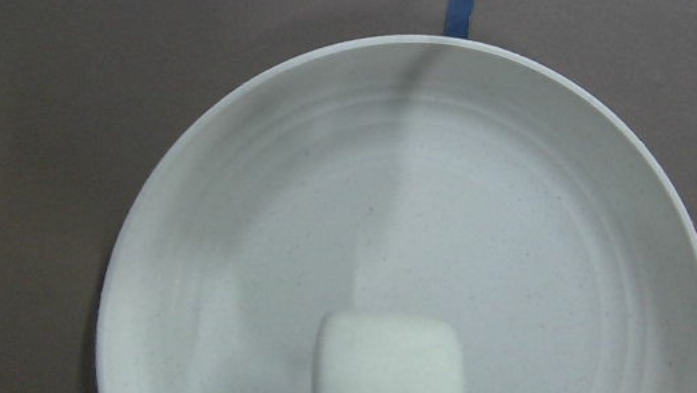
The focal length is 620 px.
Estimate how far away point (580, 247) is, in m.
0.228
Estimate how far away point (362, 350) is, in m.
0.140
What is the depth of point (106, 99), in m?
0.233
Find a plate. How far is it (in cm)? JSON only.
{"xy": [438, 177], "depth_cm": 23.0}
